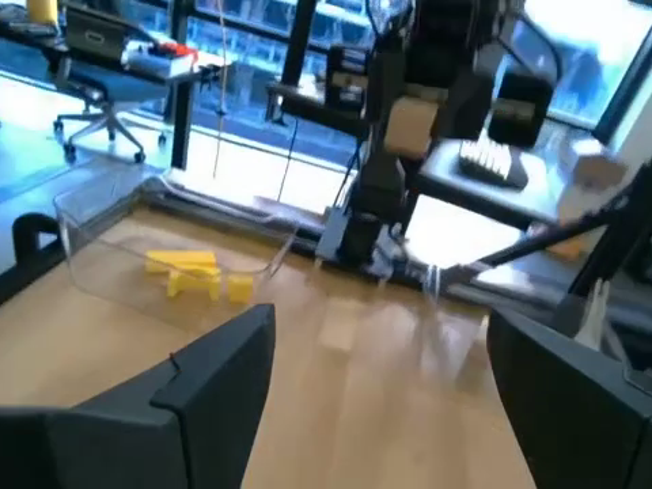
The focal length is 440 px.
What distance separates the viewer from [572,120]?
3.34 meters

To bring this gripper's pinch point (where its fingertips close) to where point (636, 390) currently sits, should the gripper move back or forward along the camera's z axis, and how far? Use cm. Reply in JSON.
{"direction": "back", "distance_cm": 4.8}

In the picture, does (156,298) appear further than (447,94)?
Yes

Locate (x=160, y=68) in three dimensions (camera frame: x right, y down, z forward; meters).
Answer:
(-0.717, -0.765, 1.935)

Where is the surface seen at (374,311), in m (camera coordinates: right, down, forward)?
(0.073, 0.101, 0.656)

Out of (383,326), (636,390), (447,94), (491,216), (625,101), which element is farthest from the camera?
(625,101)

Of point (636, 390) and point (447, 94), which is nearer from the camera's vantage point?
point (636, 390)

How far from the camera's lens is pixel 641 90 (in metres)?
2.95

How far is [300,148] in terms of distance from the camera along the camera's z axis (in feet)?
11.25

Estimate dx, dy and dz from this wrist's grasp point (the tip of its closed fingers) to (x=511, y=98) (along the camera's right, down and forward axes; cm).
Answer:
(14.9, -14.9, 27.0)

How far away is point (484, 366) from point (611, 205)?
29.5 centimetres

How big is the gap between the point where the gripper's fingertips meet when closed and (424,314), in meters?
0.59

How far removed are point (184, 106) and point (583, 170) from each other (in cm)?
266.1

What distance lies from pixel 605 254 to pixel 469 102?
1.353 feet

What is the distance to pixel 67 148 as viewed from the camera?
2.98 m

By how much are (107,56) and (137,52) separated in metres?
0.12

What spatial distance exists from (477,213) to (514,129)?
0.71 metres

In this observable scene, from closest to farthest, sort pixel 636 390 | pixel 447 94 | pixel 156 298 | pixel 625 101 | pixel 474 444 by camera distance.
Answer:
pixel 636 390
pixel 447 94
pixel 474 444
pixel 156 298
pixel 625 101

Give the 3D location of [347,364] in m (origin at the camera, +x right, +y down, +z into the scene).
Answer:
(0.026, 0.149, 0.543)

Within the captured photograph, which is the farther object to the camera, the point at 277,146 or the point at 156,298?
the point at 277,146

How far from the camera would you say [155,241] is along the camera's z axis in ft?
2.22

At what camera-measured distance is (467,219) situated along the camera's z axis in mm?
1101

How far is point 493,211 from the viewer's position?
1.04 metres

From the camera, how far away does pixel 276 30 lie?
3.22 meters

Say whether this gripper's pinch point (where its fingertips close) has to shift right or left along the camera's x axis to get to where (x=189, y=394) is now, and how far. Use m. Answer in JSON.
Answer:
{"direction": "left", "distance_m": 0.034}

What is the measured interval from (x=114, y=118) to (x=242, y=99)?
0.92 metres

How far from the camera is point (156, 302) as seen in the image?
0.55 metres
